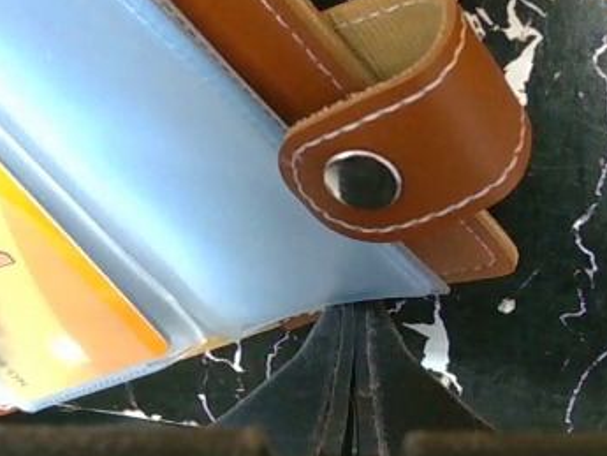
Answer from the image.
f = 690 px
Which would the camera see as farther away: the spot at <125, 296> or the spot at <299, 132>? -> spot at <125, 296>
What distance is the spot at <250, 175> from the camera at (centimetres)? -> 11
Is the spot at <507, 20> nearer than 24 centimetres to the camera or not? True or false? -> true
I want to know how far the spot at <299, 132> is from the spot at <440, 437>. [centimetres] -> 6
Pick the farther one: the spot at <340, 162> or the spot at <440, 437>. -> spot at <340, 162>
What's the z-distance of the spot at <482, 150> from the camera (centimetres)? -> 8
